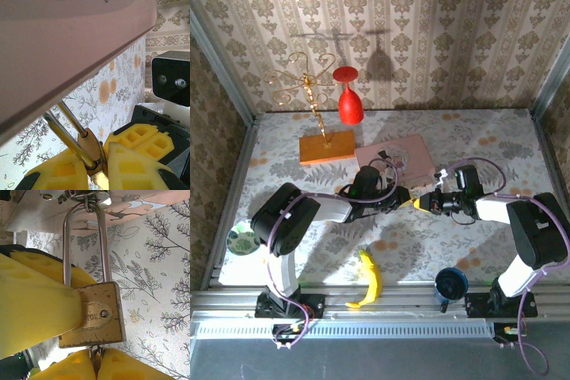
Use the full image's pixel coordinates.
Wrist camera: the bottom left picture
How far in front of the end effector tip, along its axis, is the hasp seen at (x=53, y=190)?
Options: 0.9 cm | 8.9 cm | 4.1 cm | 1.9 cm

4.1 cm

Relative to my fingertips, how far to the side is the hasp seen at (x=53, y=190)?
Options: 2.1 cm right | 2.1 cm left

2.1 cm left

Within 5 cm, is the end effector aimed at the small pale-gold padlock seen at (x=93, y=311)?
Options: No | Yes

Yes

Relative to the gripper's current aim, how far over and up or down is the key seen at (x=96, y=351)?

0.0 cm left, 0.7 cm up

